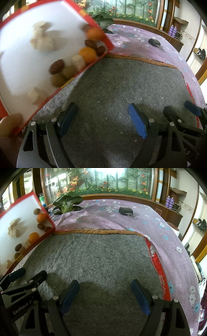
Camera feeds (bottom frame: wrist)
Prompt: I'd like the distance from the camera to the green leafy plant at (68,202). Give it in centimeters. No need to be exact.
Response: About 29 centimeters.

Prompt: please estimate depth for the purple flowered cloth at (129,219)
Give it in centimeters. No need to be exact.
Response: About 27 centimeters.

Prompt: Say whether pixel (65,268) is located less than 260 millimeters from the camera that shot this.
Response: Yes.

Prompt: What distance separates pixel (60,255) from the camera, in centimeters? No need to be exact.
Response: About 15 centimeters.

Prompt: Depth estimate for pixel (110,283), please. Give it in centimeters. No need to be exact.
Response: About 11 centimeters.

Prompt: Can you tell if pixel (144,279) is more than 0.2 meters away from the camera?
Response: No.

